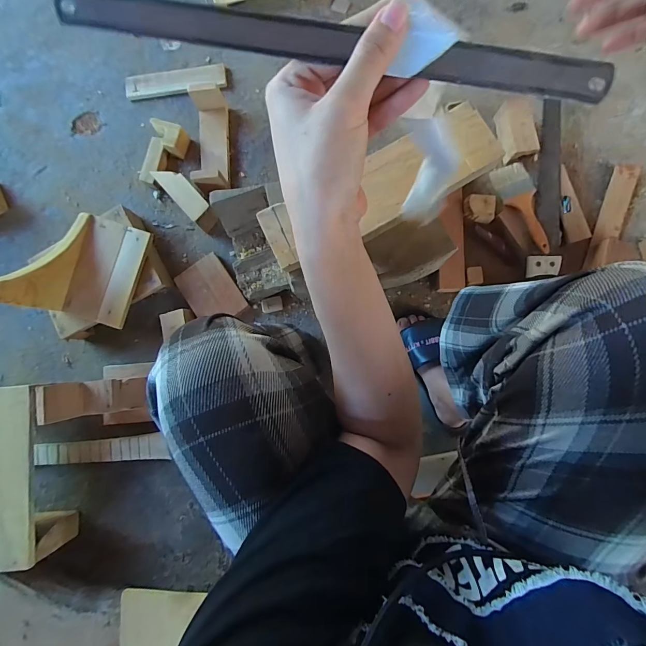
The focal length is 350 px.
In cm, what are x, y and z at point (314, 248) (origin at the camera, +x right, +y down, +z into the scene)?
(-0.5, -4.5, 21.2)

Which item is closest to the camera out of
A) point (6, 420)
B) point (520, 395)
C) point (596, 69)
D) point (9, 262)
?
point (596, 69)

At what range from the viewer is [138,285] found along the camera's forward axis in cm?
71.7

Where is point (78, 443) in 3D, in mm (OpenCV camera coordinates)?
(-529, 262, 765)

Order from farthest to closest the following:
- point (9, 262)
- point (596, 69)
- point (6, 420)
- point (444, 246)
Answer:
point (9, 262) > point (6, 420) > point (444, 246) > point (596, 69)

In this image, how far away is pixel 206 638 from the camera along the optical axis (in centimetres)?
19.6

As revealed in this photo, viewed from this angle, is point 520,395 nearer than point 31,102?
Yes

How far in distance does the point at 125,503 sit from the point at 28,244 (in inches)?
24.78

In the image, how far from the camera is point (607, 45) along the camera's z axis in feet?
0.820

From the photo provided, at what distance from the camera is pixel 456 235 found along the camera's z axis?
0.746 metres

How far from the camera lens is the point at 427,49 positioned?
0.188m

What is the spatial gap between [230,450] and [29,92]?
110.2 centimetres

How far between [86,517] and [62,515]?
0.203 feet

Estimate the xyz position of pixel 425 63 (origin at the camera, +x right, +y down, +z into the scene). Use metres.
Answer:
(0.056, -0.141, 0.192)

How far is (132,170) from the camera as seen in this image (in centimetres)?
81.9

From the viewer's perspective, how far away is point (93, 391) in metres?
0.690

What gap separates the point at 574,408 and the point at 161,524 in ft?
2.621

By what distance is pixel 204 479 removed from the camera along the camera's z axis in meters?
0.272

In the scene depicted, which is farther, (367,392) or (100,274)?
(100,274)

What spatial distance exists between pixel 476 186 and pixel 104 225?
78.1 centimetres

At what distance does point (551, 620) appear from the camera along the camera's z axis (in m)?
0.223

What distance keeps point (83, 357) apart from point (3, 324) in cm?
21.5

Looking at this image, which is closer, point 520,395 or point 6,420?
point 520,395
